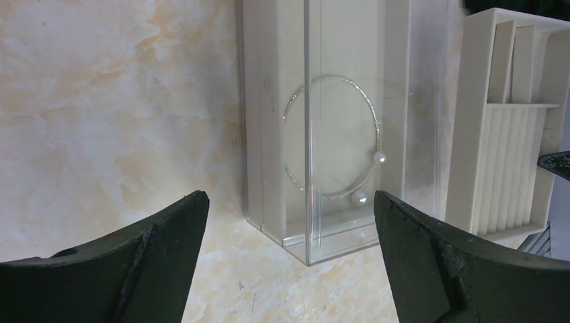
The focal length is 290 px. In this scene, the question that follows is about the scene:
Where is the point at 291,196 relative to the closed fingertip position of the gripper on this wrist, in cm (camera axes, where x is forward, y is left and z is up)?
(12.2, -0.2, -1.3)

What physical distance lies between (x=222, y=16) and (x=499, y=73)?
0.923ft

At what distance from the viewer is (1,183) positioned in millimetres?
178

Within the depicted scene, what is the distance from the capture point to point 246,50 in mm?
239

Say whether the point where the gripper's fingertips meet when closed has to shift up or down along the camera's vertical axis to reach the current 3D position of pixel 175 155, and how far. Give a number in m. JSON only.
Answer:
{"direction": "up", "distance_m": 0.024}

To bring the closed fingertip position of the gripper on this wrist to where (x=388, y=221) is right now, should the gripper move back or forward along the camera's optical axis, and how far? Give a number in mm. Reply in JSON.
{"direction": "back", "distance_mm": 21}

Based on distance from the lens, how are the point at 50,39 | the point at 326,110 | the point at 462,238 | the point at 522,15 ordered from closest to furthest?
the point at 462,238
the point at 50,39
the point at 326,110
the point at 522,15

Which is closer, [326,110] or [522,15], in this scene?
[326,110]

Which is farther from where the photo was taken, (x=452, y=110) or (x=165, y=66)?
(x=452, y=110)

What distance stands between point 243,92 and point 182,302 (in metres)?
0.178

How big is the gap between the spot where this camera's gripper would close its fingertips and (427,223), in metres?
0.069

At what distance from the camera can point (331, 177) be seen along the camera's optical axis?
0.259 metres

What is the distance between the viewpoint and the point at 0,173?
6.99 inches

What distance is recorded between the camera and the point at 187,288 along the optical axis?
0.121 meters

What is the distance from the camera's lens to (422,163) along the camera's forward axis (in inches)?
15.51

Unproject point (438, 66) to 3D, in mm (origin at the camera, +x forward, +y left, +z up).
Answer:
(388, -201, 127)

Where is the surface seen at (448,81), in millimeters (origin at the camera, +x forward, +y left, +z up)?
(403, -221, 112)

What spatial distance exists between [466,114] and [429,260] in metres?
0.260

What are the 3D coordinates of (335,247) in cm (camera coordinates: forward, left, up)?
(19.1, -3.0, -5.7)

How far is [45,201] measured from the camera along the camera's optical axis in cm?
19.0

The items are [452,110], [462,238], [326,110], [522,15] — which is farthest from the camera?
[452,110]

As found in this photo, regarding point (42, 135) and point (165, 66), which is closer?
point (42, 135)

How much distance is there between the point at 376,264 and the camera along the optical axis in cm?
37.0

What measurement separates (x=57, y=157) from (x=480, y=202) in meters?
0.382

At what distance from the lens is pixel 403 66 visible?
0.266 meters

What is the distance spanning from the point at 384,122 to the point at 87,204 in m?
0.255

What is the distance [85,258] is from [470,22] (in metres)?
0.358
